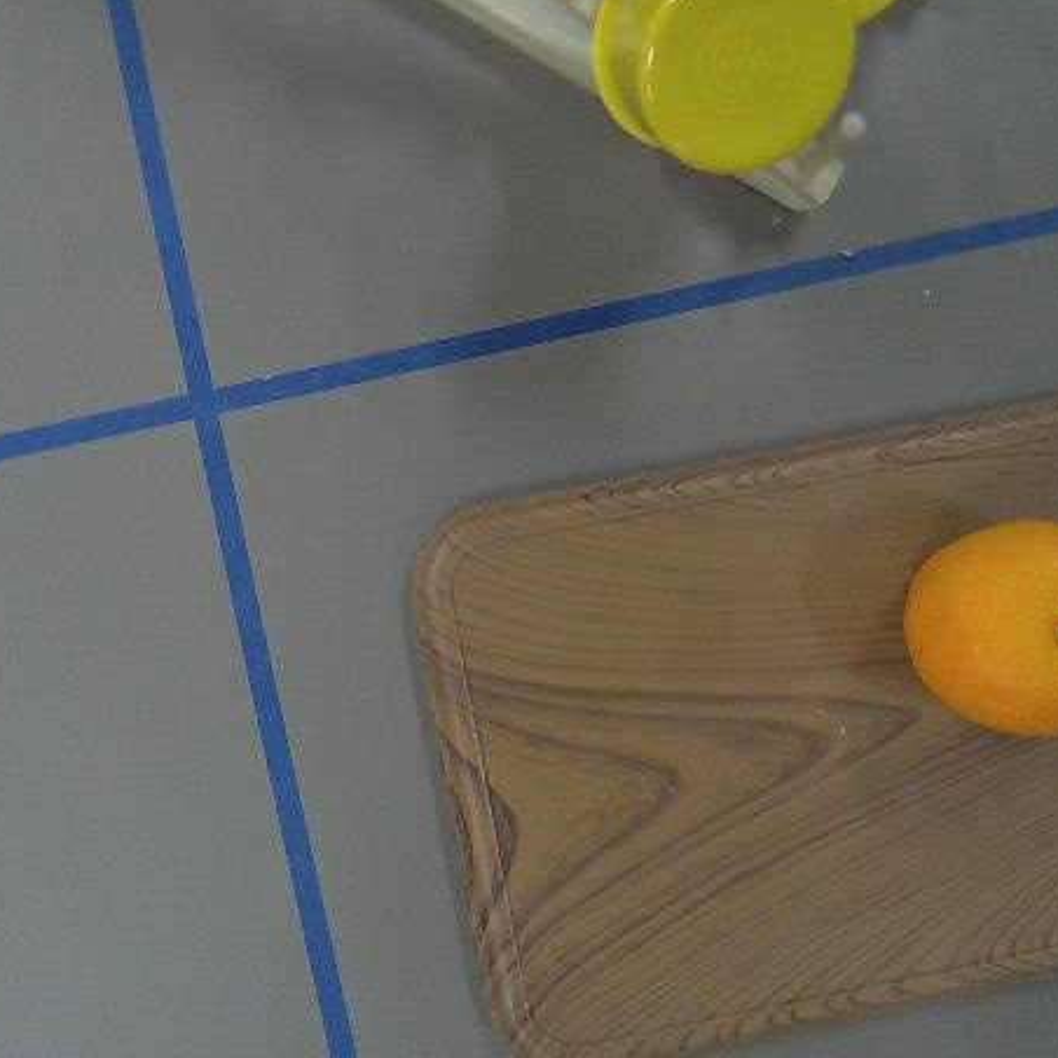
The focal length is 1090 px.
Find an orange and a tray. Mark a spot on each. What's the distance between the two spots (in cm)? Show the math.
Orange: pixel (1017, 612), depth ≈ 36.8 cm
Tray: pixel (736, 834), depth ≈ 41.5 cm
Difference in the image plane ≈ 12.0 cm
Depth difference = 41.5 − 36.8 = 4.7 cm
Distance = √(difference in the image plane² + depth difference²) = √(12.0² + 4.7²) = 12.9 cm
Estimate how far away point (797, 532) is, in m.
0.419
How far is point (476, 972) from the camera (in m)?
0.426
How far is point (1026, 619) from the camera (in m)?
0.367
